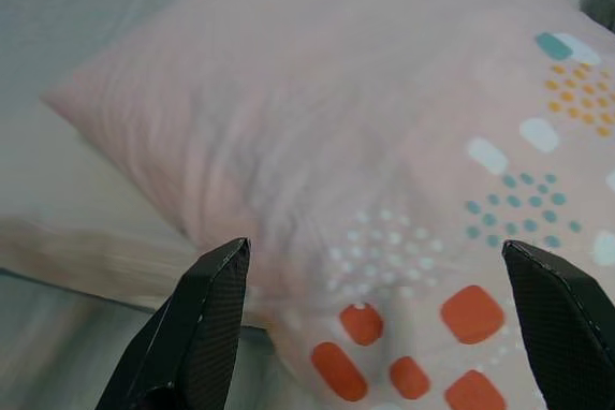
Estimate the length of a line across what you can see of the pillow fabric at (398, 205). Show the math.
Physical size ≈ 28.4 cm
Opposite edges: (266, 324), (599, 27)
Size in pixels = √((599 − 266)² + (324 − 27)²) = 446 px
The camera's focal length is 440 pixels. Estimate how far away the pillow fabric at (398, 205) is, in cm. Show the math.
Distance from the camera = focal length × physical size ÷ size in pixels = 440 × 28.4 ÷ 446 = 28.0 cm
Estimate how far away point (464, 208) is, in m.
0.230
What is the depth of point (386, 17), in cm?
28.5
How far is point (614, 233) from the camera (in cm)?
22.3
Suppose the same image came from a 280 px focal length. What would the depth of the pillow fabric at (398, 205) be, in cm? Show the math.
Distance from the camera = focal length × physical size ÷ size in pixels = 280 × 28.4 ÷ 446 = 17.8 cm
